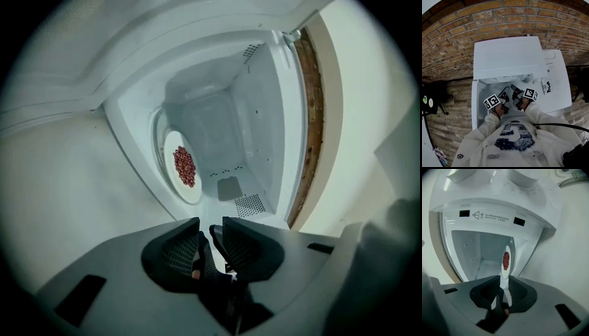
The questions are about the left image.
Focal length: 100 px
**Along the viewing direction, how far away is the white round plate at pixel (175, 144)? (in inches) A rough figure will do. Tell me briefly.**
The depth is 7 inches.

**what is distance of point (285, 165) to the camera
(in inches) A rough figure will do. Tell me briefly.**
5 inches, roughly.

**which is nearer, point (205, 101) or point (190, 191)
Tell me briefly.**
The nearer one is point (190, 191).

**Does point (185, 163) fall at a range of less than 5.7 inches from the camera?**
no

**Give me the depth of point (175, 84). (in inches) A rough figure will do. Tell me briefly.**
It's 6 inches away.

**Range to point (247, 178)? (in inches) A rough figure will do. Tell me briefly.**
About 12 inches.

